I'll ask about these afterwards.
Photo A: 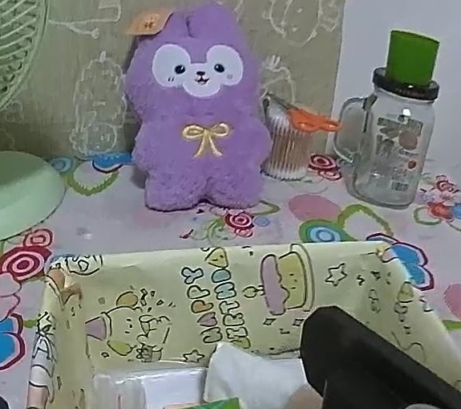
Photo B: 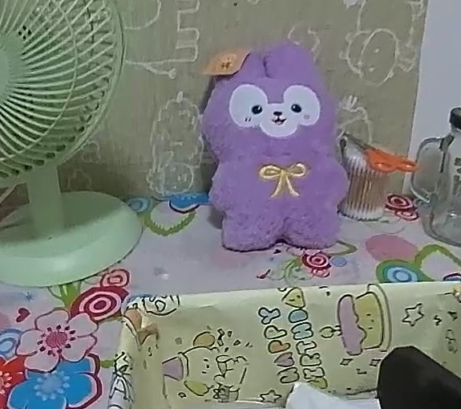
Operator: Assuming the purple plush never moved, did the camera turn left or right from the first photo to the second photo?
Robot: left
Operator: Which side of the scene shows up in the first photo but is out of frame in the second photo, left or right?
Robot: right
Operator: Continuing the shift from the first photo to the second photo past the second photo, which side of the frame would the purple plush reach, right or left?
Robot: right
